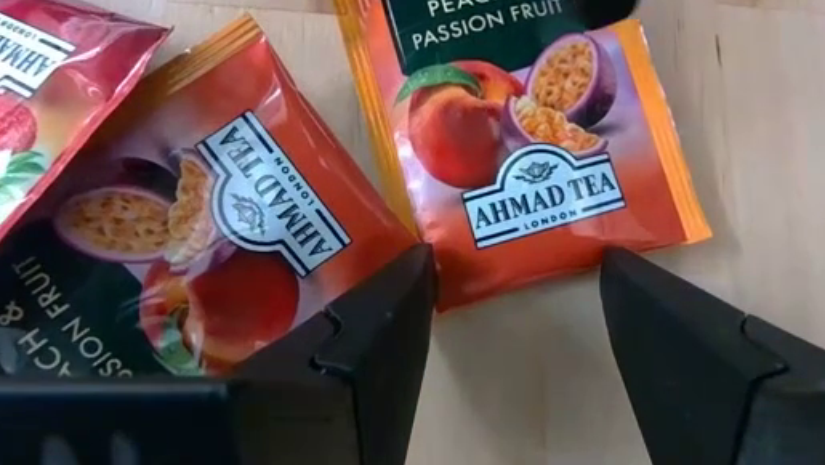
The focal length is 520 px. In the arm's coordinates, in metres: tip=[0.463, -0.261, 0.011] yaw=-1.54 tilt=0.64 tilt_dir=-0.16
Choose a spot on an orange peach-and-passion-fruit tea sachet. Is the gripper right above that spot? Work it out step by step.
Orange peach-and-passion-fruit tea sachet: at (523, 132)
Where the gripper would land: (526, 274)
Error right in the image ≈ -0.002 m
Error up in the image ≈ 0.027 m
Image right, in the arm's axes = (cos(yaw), sin(yaw)) = (cos(-1.54), sin(-1.54)) = (0.031, -1.000)
Image up, in the arm's axes = (-sin(yaw), cos(yaw)) = (1.000, 0.031)
Move = error right × image right + error up × image up = -0.002 × (0.031, -1.000) + 0.027 × (1.000, 0.031) = (0.027, 0.003) m
Target = tip + move = (0.463, -0.261) + (0.027, 0.003) = (0.490, -0.258) m
Distance to move = √(0.027² + 0.003²) = 0.027 m
Lined up (within 0.02 m)? 0.027 ≥ 0.02, so no
